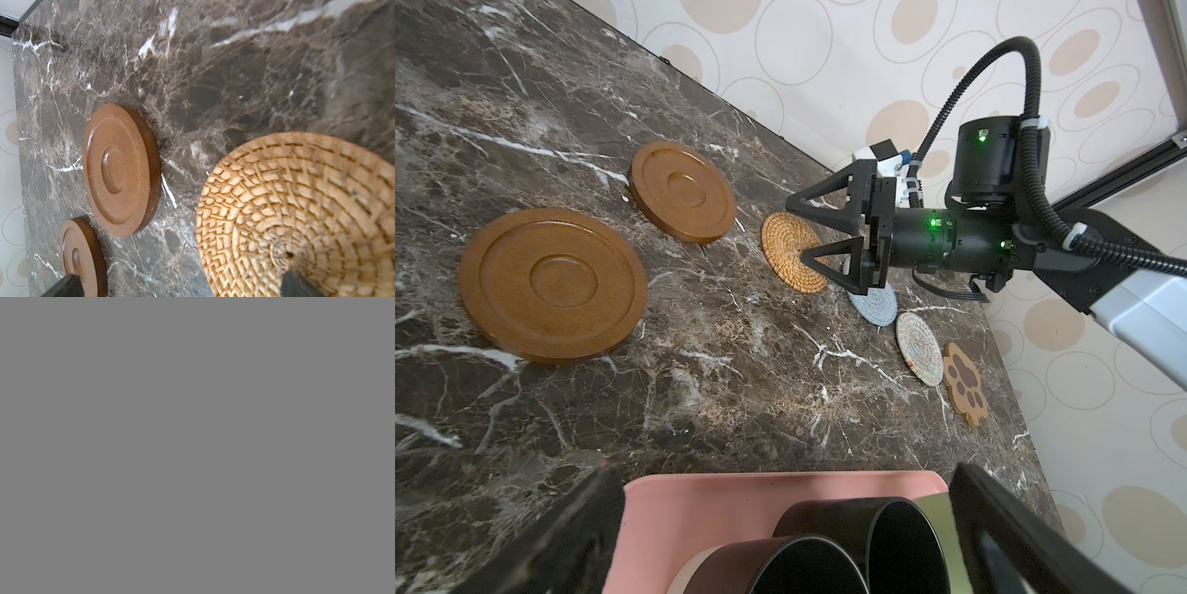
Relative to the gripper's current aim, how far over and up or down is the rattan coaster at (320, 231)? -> 5.8 centimeters right; 2.5 centimeters up.
